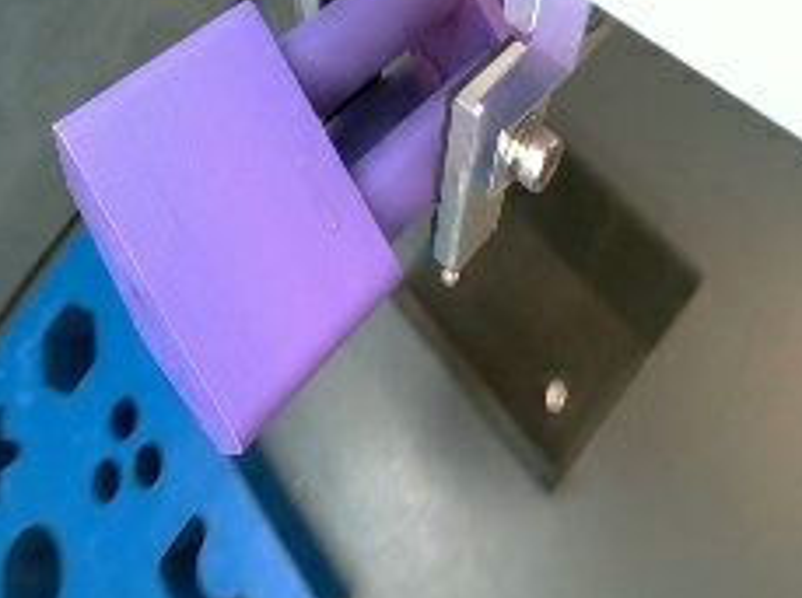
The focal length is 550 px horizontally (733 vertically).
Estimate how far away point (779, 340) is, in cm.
27.2
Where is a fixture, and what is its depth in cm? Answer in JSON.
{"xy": [576, 323], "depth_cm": 29.2}
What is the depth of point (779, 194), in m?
0.286
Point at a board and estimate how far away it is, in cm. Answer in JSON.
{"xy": [82, 533], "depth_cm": 29.7}
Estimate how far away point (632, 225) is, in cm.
26.7
